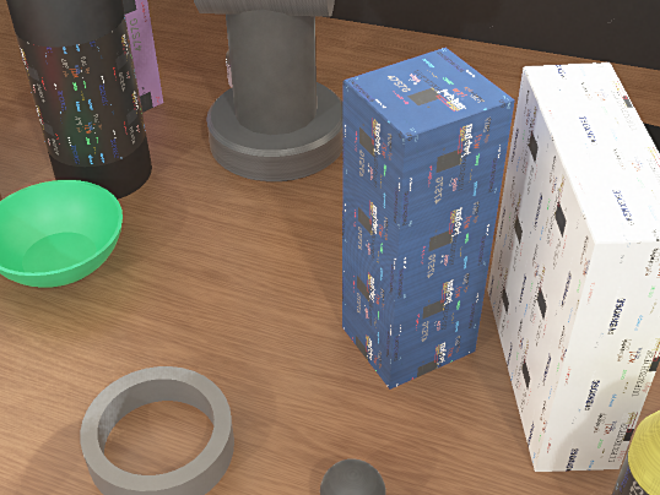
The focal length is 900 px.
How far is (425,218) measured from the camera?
1.735 feet

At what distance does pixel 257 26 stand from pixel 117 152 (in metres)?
0.159

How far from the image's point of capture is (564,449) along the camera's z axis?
56.0cm

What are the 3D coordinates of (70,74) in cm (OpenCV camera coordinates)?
(-20.2, -13.6, 68.8)

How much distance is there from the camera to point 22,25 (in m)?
0.668

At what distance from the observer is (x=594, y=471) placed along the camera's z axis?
0.577 m

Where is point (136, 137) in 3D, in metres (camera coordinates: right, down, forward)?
(-0.166, -0.095, 0.763)

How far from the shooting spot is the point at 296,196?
2.560 feet

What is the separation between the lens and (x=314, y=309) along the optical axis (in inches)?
26.82

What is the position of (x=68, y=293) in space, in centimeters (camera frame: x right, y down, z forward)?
(-20.7, 3.6, 69.5)

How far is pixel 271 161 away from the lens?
775 millimetres

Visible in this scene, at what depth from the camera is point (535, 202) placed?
1.794ft

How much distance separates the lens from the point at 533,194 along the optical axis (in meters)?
0.552
